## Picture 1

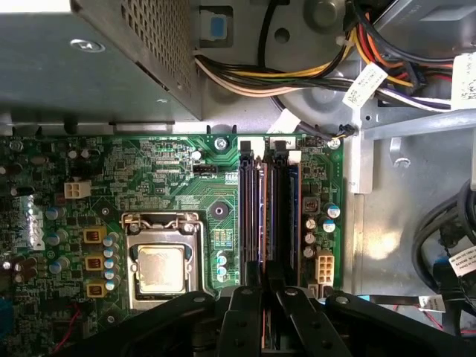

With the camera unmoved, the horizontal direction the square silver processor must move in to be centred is right.
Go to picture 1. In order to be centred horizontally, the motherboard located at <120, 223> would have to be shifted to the right.
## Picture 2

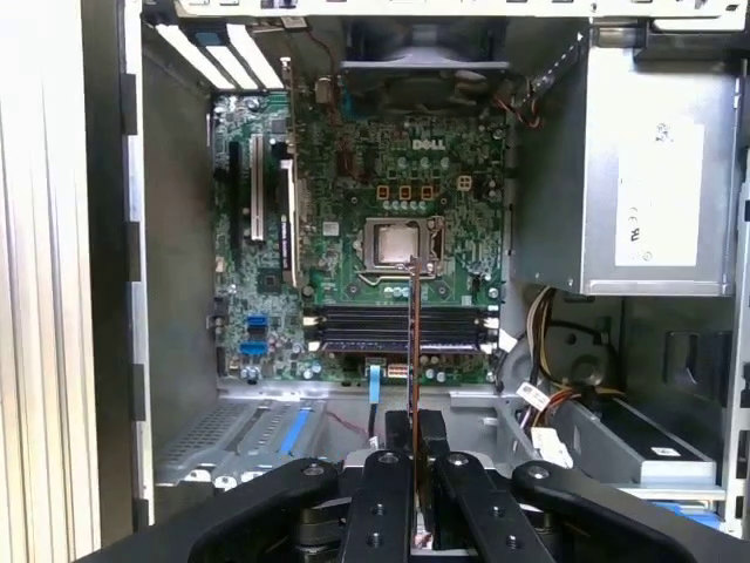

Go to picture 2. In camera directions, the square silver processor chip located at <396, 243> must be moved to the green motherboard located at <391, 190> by 0.004m left, 0.044m up and 0.001m forward.
